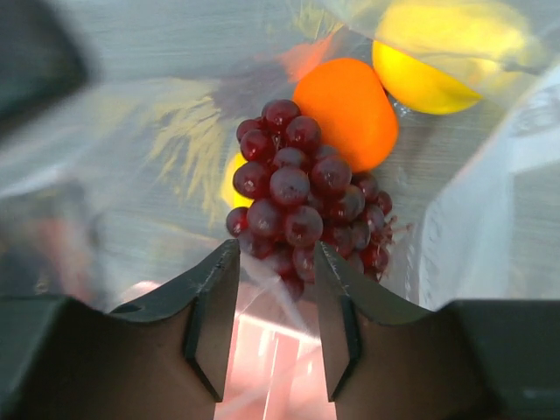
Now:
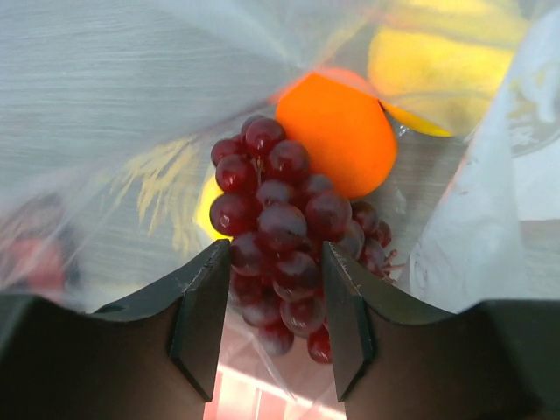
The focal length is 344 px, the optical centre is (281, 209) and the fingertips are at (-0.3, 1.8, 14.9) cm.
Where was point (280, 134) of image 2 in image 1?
[296, 112]
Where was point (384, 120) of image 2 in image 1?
[387, 103]
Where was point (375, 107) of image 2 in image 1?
[379, 91]
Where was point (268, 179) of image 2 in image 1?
[284, 147]
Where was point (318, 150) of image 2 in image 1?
[329, 127]
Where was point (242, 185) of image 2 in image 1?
[263, 154]
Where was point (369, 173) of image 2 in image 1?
[373, 147]
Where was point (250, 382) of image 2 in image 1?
[265, 327]
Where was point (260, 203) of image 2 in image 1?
[277, 167]
